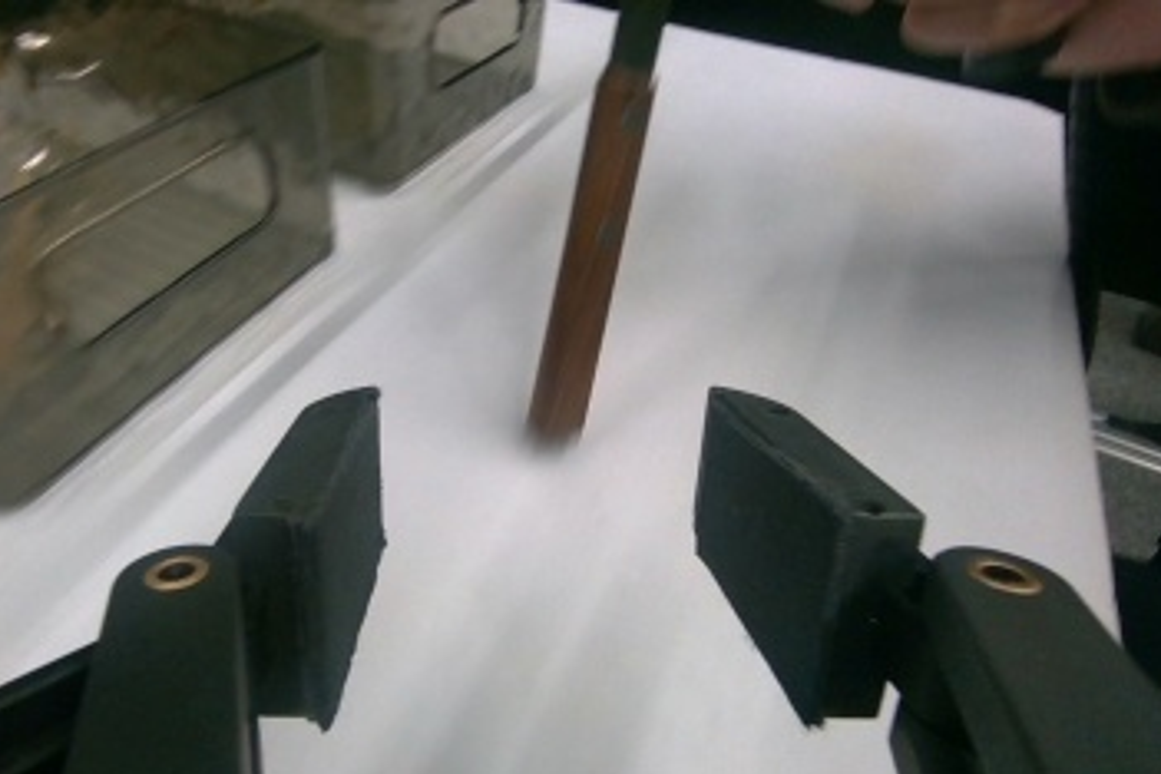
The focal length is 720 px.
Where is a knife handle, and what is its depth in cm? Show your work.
Location: (590, 249)
Endpoints: (551, 442), (630, 70)
Size in pixels = √((630 - 551)² + (442 - 70)²) = 380 px
Real size ≈ 10.3 cm
Distance = focal length · real size / size in pixels = 720 · 10.3 / 380 = 19.5 cm
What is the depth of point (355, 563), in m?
0.085
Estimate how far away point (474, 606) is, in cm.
17.9
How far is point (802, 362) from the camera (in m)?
0.249
